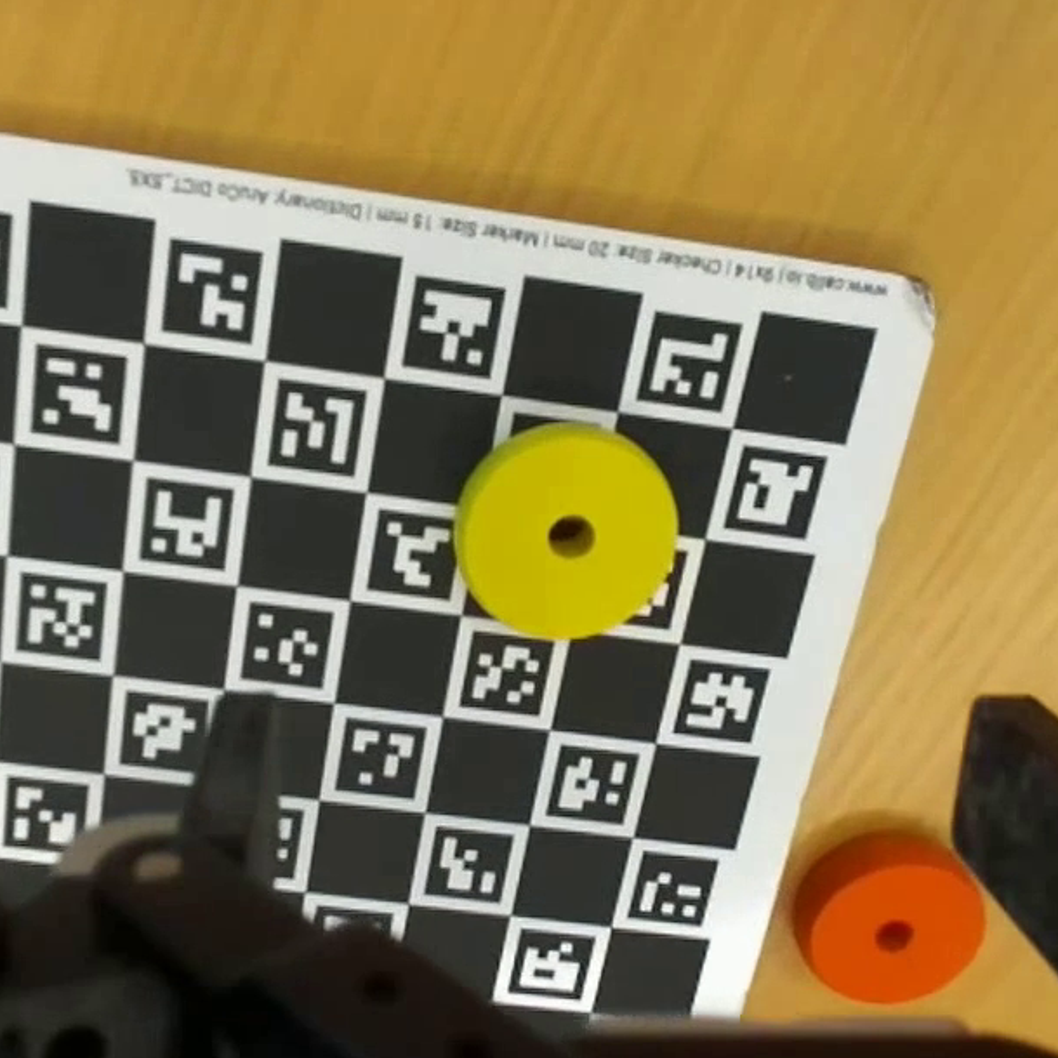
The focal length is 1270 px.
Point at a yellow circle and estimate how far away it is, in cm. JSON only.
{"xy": [567, 515], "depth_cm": 20.8}
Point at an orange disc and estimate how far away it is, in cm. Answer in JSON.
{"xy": [892, 923], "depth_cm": 25.9}
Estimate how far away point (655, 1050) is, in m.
0.10
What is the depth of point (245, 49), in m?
0.20
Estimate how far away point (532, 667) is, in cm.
22.8
